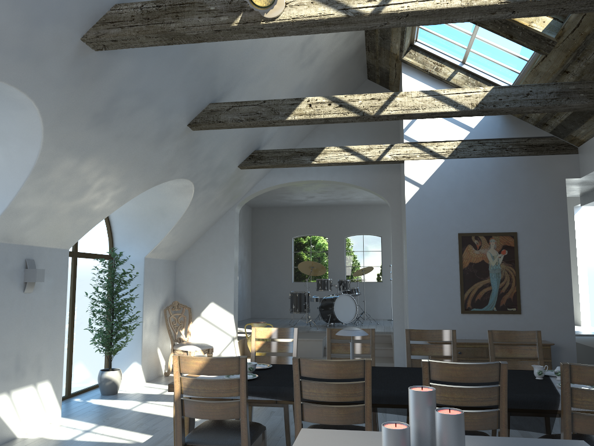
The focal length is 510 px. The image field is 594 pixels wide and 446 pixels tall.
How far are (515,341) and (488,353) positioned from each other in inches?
64.9

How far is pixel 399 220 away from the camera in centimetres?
818

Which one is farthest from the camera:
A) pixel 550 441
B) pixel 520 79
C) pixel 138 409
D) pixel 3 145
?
pixel 520 79

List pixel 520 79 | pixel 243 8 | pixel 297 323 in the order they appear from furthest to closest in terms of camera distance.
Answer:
pixel 297 323 > pixel 520 79 > pixel 243 8

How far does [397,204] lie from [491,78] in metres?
2.36

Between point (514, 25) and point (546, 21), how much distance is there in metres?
0.28

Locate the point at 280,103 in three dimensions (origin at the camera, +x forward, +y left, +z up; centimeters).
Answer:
(531, 17, 123)

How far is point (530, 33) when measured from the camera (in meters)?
4.97

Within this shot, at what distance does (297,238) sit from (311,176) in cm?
541

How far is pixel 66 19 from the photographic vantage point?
10.9 feet

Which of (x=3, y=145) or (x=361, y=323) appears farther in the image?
(x=361, y=323)

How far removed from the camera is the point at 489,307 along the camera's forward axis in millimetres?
6618

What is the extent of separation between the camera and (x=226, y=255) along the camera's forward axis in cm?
858

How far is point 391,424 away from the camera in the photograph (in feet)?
5.14

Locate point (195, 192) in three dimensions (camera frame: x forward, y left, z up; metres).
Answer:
(7.02, 1.39, 0.42)

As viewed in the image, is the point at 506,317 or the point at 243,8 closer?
the point at 243,8

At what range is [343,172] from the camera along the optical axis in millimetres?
8417

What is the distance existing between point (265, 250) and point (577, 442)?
1207 centimetres

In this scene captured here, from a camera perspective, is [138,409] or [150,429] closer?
[150,429]

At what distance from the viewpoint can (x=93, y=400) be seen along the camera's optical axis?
6337 millimetres

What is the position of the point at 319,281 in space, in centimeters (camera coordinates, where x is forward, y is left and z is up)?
(1111, -48, -126)

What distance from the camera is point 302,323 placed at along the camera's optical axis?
1169 cm

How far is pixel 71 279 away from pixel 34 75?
3776mm
